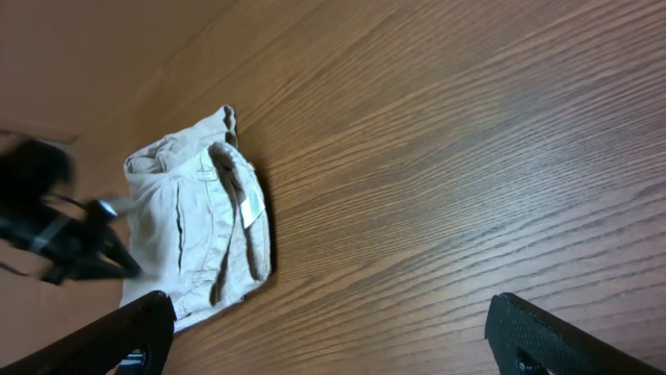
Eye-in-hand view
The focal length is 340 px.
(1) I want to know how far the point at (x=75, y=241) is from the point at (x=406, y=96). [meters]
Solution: Approximately 0.441 meters.
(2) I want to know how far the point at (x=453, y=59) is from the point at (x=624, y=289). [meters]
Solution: Approximately 0.248 meters.
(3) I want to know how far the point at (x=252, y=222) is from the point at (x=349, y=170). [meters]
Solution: Approximately 0.146 meters.
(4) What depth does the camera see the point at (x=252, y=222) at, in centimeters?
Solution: Around 43.9 centimeters.
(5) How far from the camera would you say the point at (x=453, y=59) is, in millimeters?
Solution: 352 millimeters.
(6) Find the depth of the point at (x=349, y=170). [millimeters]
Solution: That's 394 millimeters.
